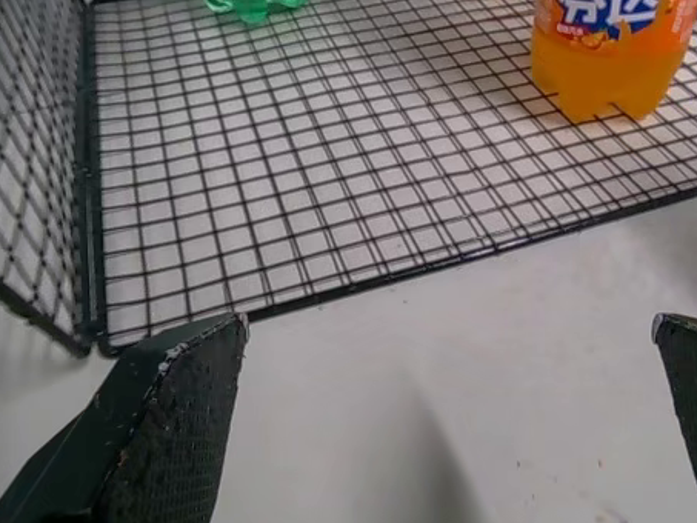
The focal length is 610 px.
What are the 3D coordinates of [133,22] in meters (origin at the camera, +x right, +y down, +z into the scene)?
(-0.117, -0.131, 0.346)

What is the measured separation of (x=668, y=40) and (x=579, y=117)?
4.4 cm

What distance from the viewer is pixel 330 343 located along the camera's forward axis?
0.596ft

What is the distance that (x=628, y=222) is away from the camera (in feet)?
0.681

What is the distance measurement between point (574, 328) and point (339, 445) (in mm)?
78

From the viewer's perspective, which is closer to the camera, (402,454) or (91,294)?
(402,454)

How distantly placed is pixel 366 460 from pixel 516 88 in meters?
0.188

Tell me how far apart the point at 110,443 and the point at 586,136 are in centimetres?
22.9

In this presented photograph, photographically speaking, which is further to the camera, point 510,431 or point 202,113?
point 202,113

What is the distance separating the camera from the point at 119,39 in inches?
13.12

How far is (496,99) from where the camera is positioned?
26.7cm

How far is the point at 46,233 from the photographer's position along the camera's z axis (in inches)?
8.10

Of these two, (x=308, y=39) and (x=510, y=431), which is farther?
(x=308, y=39)

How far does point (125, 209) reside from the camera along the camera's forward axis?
0.236 meters

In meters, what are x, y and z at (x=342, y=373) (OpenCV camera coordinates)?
(-0.002, 0.032, 0.173)

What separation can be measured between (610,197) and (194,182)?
6.24 inches

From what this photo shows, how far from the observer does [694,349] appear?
3.36 inches

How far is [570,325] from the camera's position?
0.583 ft

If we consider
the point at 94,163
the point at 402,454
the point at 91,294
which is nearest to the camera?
the point at 402,454

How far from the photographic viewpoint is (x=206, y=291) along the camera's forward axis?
20.3 centimetres

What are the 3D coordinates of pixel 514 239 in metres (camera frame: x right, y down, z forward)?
(0.057, -0.008, 0.206)

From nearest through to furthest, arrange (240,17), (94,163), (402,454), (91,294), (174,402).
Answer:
(174,402), (402,454), (91,294), (94,163), (240,17)
